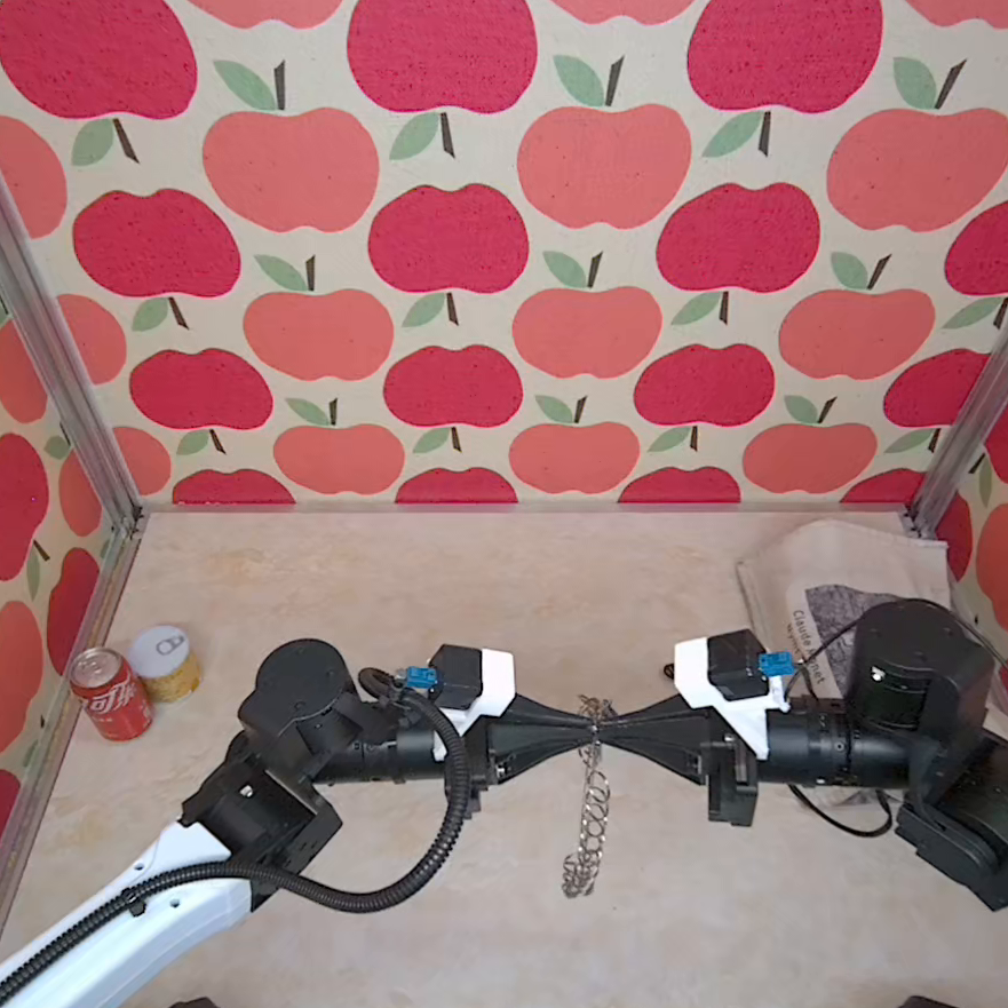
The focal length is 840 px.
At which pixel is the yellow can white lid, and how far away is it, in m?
(163, 656), 1.012 m
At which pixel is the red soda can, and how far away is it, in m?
(117, 700), 0.931 m
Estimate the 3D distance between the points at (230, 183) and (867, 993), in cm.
107.3
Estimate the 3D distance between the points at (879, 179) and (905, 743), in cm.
71.3
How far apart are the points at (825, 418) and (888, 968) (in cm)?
70.3
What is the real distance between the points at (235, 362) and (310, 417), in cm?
12.5
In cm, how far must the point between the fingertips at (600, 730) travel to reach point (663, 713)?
4.9
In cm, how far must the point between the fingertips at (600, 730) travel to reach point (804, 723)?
13.2
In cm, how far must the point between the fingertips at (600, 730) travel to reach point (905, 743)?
18.8
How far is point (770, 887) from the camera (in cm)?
88.3
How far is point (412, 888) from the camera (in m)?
0.407
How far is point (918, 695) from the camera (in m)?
0.466
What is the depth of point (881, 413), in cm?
115.7
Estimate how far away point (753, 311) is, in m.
1.048
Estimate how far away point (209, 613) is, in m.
1.134
